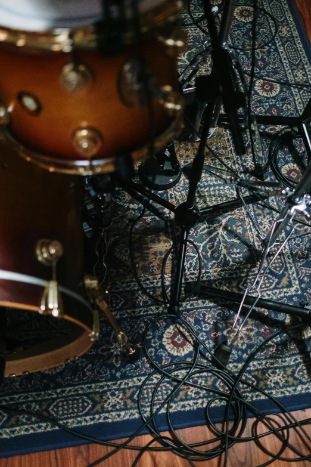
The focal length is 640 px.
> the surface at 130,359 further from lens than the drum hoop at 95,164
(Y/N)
Y
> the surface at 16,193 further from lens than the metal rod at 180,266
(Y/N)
N
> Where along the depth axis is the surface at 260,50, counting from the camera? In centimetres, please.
230.5 cm
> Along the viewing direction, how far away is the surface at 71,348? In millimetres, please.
1536 mm
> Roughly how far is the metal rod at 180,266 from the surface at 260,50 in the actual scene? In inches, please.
37.6 in
